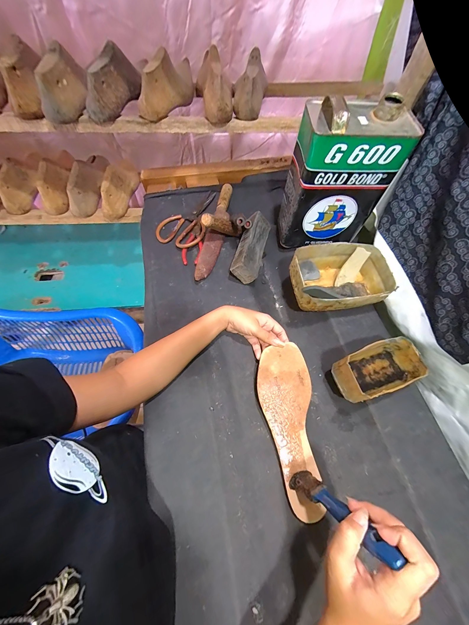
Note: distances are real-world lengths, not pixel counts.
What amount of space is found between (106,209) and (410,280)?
76.6 cm

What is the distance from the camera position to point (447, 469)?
0.354m

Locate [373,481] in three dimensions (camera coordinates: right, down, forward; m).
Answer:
(0.216, 0.262, 0.364)

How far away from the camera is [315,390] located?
440 millimetres

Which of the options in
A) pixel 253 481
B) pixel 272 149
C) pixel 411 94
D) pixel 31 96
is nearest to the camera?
pixel 253 481

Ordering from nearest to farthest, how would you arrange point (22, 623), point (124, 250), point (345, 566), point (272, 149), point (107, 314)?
point (22, 623)
point (345, 566)
point (107, 314)
point (124, 250)
point (272, 149)

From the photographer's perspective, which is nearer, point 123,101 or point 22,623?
point 22,623

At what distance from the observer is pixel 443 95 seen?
0.457 m

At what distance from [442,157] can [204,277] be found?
577 millimetres

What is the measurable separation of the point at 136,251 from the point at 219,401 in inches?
25.59

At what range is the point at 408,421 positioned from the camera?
0.383m

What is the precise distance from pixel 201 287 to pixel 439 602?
22.62 inches

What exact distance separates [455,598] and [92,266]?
107.8 cm

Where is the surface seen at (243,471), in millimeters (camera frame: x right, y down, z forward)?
(13, 236, 347)

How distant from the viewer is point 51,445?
192 millimetres

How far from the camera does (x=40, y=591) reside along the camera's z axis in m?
0.149

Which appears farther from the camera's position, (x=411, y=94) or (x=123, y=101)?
(x=411, y=94)

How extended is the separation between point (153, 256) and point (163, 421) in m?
0.337

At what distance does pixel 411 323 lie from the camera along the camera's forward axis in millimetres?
562

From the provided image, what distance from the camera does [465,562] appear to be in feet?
0.997

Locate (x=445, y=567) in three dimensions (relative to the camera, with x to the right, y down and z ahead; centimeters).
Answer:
(27.4, 33.1, 30.4)

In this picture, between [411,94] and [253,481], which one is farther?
[411,94]

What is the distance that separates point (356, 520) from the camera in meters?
0.212
